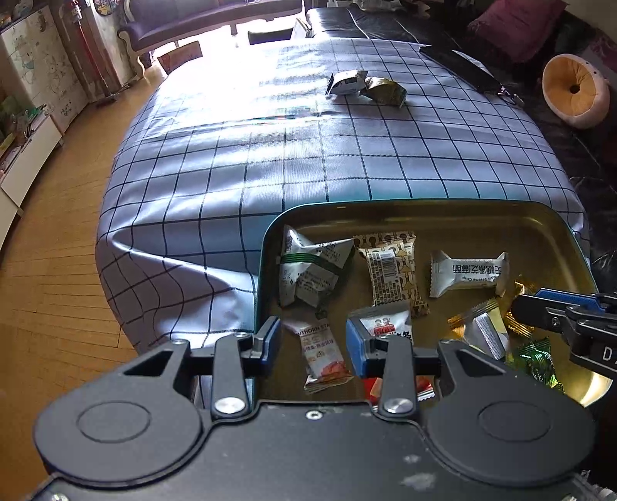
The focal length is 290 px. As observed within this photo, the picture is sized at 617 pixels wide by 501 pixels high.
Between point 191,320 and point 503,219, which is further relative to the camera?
point 503,219

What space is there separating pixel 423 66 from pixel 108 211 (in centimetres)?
54.6

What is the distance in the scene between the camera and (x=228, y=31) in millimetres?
2199

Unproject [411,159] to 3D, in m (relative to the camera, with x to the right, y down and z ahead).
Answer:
(0.106, -0.103, 0.295)

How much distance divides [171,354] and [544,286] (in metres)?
0.31

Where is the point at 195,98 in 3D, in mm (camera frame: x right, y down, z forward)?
(-188, -239, 374)

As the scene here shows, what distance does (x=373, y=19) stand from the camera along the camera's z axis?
1286 mm

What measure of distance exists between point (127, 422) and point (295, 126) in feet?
1.11

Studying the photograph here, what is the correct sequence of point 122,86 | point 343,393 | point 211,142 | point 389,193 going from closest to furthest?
point 343,393 < point 389,193 < point 211,142 < point 122,86

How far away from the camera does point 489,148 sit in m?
0.31

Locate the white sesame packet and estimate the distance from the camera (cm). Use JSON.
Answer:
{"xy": [466, 271], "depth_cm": 21.4}

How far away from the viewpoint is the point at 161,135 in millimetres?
333

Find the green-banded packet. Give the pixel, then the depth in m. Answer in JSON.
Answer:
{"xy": [312, 269], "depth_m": 0.212}

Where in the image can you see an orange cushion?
(574,90)

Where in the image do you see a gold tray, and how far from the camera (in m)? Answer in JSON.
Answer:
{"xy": [462, 216], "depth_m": 0.254}

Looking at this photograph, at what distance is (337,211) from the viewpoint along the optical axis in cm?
24.7

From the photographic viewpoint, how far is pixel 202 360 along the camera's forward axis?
88mm

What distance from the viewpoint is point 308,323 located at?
0.21 metres

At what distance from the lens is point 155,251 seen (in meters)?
0.26

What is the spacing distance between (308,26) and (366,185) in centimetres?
84.6

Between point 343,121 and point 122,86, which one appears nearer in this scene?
point 343,121
